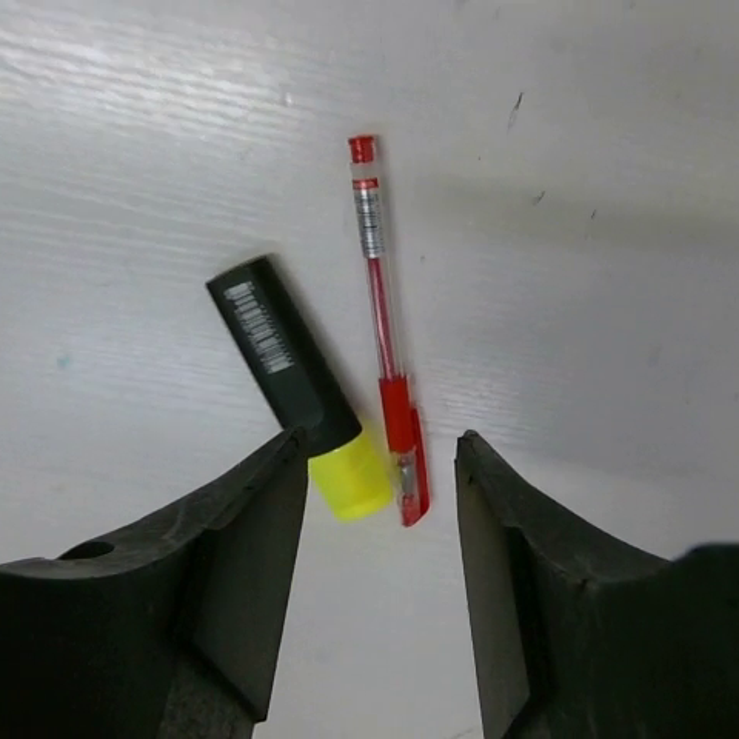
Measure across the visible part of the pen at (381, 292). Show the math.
Real span ≈ 14.6 cm
Edges: (357, 135), (417, 520)
Span in pixels = √((417 - 357)² + (520 - 135)²) = 390 px
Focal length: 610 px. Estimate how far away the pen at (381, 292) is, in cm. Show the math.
Distance = focal length · real span / span in pixels = 610 · 14.6 / 390 = 22.8 cm
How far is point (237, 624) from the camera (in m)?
0.090
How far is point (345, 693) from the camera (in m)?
0.298
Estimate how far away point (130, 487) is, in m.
0.248
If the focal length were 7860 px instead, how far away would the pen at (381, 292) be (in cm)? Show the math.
Distance = focal length · real span / span in pixels = 7860 · 14.6 / 390 = 294.2 cm
